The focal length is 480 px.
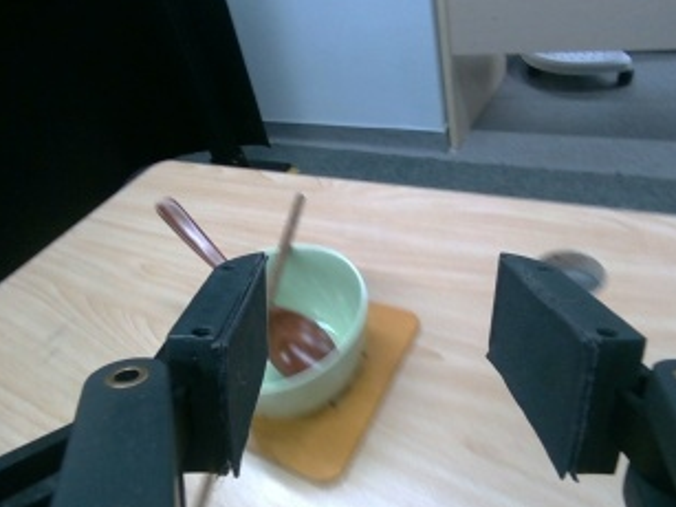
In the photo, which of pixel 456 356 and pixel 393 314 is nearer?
pixel 456 356

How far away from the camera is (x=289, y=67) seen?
173.6cm

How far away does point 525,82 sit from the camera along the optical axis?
1.874 metres

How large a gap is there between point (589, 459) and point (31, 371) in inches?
18.10

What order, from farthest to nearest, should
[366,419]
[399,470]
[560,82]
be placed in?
[560,82] > [366,419] > [399,470]

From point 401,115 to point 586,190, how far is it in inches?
25.80

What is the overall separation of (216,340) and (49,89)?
61.76 inches

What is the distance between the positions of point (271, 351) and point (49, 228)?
4.619 ft

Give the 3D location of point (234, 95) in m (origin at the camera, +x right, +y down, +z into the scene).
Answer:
(-0.346, -0.527, 1.605)

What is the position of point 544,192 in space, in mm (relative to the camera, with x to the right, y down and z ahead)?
(595, -174, 1370)

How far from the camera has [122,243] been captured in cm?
53.5

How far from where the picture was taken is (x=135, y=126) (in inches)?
62.95

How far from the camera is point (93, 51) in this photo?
141.0cm

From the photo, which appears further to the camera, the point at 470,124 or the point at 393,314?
the point at 470,124

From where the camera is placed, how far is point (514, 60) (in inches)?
80.28

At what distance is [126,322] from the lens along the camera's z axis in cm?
43.0

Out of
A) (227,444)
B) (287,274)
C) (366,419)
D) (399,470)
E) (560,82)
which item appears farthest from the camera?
(560,82)

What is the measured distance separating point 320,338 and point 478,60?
1.597 m

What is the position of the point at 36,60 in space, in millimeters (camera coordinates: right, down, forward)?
(-816, -521, 1292)

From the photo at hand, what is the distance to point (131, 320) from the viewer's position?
43.2cm

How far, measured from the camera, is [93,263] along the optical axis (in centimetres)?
51.7

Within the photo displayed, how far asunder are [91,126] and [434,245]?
1402 millimetres

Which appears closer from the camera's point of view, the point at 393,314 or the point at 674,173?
the point at 393,314
